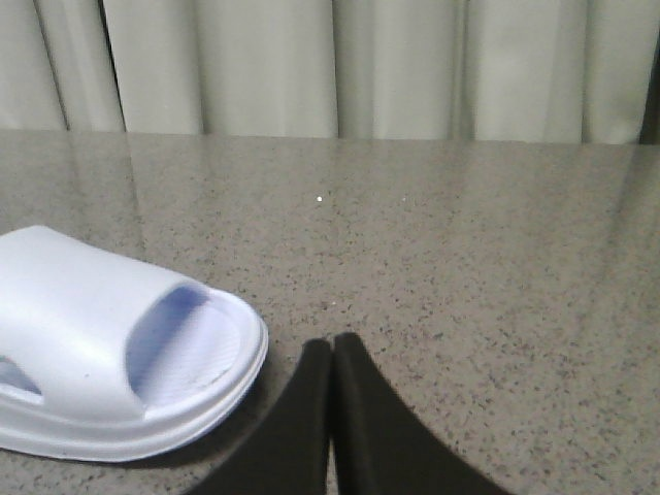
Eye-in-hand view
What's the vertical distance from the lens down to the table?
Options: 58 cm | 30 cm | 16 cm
16 cm
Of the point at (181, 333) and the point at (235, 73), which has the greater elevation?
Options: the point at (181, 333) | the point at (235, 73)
the point at (235, 73)
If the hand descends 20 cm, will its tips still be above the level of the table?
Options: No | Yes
No
